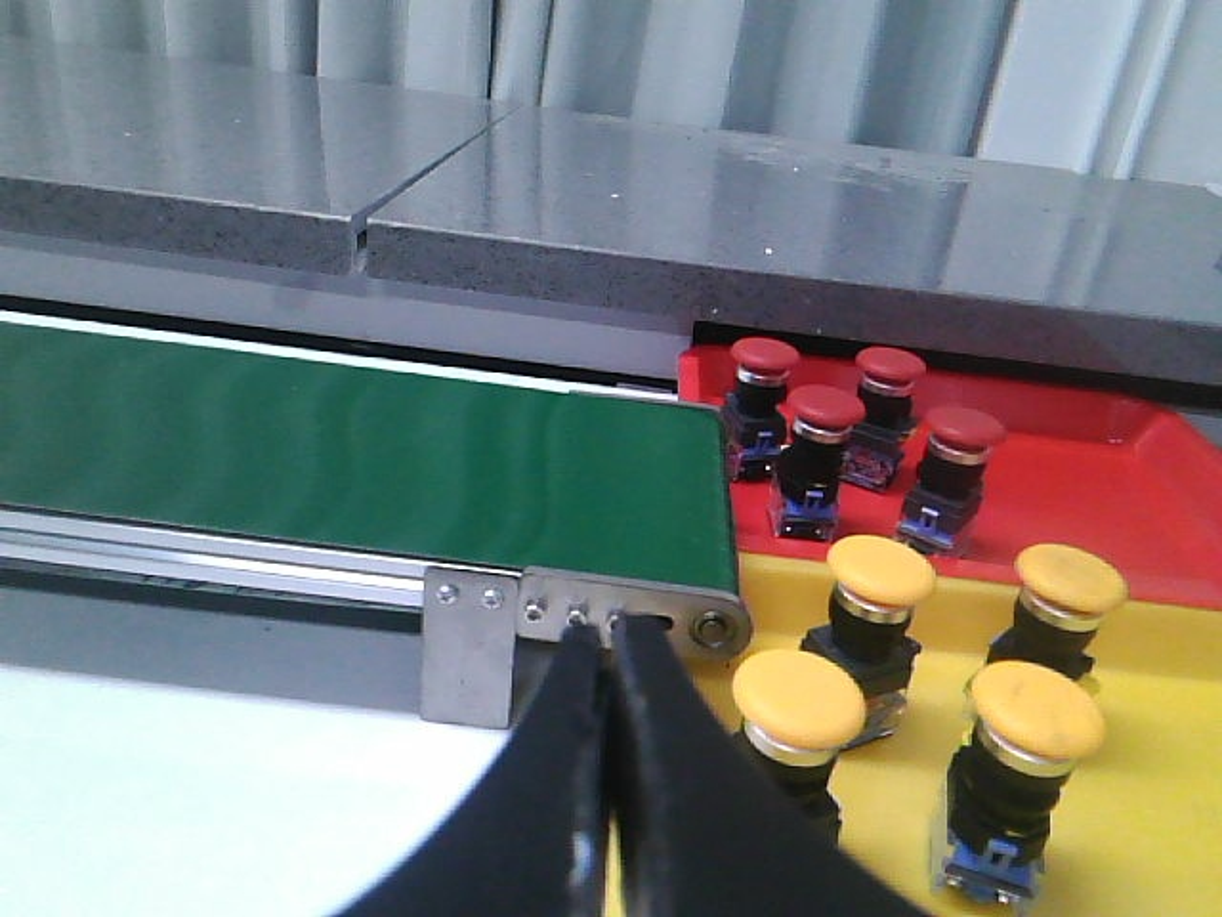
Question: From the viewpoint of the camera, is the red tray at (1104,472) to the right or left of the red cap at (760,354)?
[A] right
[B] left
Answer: [A] right

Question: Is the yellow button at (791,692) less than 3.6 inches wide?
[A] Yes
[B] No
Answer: [A] Yes

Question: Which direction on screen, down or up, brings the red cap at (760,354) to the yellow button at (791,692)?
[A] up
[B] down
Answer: [B] down

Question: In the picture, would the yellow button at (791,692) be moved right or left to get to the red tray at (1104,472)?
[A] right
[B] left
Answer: [A] right

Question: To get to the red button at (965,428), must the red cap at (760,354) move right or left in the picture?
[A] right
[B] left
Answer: [A] right

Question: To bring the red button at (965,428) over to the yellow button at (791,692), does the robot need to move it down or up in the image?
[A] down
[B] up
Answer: [A] down

